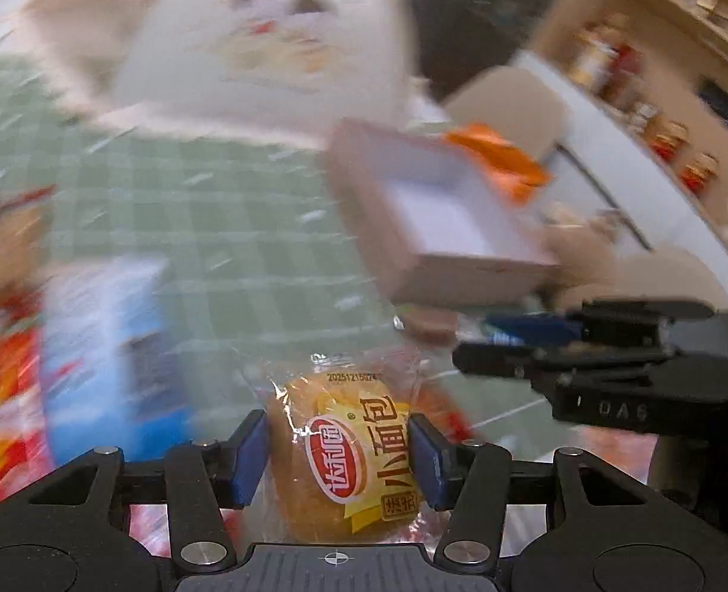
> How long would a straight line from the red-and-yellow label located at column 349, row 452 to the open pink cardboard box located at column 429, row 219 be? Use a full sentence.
The 3D distance between the red-and-yellow label located at column 349, row 452 and the open pink cardboard box located at column 429, row 219 comes to 15.9 inches.
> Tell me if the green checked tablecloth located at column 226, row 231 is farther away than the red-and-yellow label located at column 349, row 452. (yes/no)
Yes
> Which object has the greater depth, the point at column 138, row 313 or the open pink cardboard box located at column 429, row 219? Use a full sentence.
Between the point at column 138, row 313 and the open pink cardboard box located at column 429, row 219, the more distant from the lens is the open pink cardboard box located at column 429, row 219.
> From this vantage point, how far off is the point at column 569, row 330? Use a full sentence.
The distance from the camera to the point at column 569, row 330 is 9.6 inches.
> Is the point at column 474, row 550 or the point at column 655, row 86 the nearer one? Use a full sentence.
Between the point at column 474, row 550 and the point at column 655, row 86, the one more in the foreground is the point at column 474, row 550.
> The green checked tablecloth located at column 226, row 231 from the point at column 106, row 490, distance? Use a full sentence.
The green checked tablecloth located at column 226, row 231 and the point at column 106, row 490 sit about 11.9 inches from each other.
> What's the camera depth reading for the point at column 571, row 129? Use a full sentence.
The distance from the camera to the point at column 571, row 129 is 48.8 inches.
